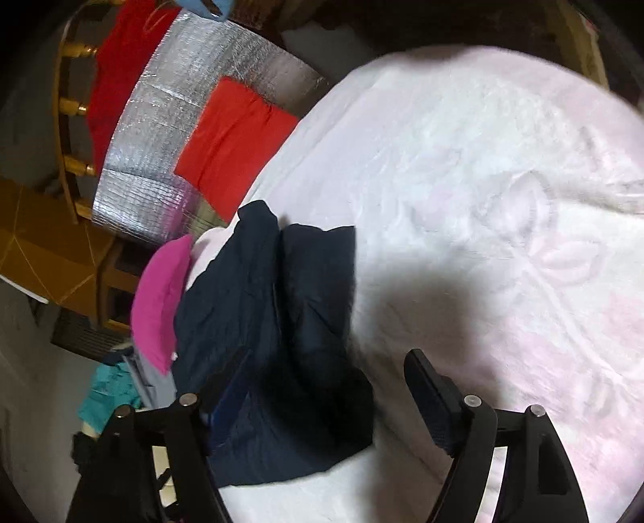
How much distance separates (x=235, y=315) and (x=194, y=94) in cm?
83.3

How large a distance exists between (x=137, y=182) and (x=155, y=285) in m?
0.532

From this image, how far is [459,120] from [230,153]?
0.664 metres

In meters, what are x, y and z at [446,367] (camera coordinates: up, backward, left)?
(-0.052, -0.134, -0.075)

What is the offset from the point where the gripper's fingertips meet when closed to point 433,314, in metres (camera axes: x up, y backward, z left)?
(0.015, -0.024, -0.071)

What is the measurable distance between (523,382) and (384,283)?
129mm

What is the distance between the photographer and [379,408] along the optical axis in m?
0.159

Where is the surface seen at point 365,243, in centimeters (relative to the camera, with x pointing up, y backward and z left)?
(3.6, -22.4, -3.6)

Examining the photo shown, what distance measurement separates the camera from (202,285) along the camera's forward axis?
0.315 meters

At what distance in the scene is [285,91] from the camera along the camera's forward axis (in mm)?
656

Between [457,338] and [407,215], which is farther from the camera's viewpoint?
[407,215]

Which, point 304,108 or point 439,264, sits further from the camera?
point 304,108

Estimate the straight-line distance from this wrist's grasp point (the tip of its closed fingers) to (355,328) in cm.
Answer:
7.7

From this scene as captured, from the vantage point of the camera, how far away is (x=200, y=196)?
35.09 inches

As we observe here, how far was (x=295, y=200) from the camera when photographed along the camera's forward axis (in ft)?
1.181

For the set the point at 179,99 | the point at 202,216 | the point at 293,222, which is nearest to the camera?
the point at 293,222

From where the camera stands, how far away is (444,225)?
0.541 feet

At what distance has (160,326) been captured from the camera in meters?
0.552

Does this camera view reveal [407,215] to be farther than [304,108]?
No

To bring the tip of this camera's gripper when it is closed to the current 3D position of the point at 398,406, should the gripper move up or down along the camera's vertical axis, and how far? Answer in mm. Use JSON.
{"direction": "down", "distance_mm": 48}

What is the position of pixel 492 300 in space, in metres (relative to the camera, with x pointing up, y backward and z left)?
(-0.010, -0.124, -0.100)

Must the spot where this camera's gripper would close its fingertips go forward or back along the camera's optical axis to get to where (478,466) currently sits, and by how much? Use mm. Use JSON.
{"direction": "back", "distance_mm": 89}

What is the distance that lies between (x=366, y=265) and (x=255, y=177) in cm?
55.4

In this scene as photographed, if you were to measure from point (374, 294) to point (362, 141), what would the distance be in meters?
0.204

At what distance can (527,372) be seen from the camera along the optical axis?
0.094m

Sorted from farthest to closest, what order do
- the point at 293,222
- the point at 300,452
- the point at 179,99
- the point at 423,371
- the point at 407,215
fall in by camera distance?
the point at 179,99
the point at 293,222
the point at 407,215
the point at 300,452
the point at 423,371

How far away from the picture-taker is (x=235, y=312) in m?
0.250
